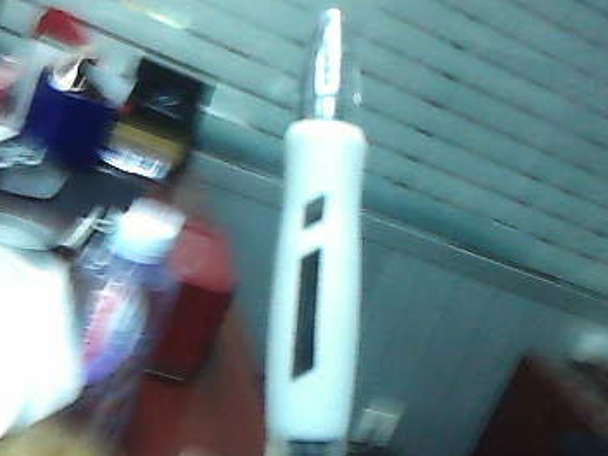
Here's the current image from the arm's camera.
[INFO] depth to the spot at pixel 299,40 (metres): 1.32
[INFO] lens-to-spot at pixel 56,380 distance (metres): 0.38
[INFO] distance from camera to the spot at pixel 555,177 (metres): 1.49
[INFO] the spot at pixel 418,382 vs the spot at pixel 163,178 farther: spot at pixel 418,382
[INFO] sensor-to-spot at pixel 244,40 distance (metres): 1.31
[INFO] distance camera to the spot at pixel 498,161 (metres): 1.45
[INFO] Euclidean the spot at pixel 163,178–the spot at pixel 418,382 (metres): 0.72
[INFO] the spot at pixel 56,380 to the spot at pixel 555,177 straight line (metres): 1.27
